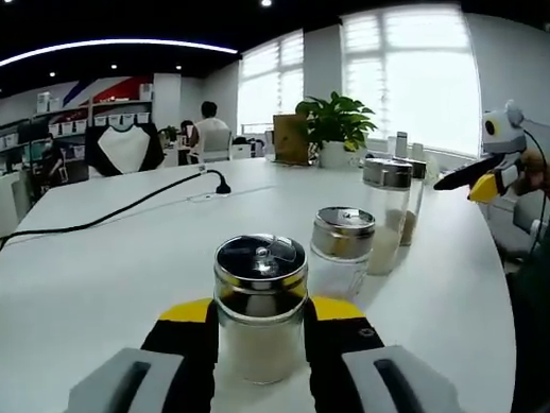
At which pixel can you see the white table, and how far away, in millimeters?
[97,278], 177 millimeters

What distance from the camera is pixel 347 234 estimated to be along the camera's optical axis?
0.131m

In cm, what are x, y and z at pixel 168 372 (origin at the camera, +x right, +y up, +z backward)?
(-3.2, -5.2, -4.9)

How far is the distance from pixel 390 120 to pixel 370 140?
0.352m

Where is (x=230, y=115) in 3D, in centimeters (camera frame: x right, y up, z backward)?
(-91.4, 192.2, -435.7)

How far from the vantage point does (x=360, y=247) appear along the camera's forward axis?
13.3cm

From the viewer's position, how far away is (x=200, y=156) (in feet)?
8.496

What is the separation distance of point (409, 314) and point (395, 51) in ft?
9.166

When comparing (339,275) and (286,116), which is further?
(286,116)

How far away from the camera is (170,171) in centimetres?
84.0

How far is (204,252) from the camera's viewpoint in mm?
263

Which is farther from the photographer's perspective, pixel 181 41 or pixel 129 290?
pixel 181 41

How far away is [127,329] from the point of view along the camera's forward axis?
0.128 meters

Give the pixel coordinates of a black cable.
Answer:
(127, 206)

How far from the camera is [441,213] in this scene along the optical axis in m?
0.420

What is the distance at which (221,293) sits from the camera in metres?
0.088

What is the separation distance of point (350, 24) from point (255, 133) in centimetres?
254.1

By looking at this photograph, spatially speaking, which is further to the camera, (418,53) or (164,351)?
(418,53)

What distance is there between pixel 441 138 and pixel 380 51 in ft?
4.022

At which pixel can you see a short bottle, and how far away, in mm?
(341, 252), 134 mm

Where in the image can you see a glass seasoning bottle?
(259, 305)
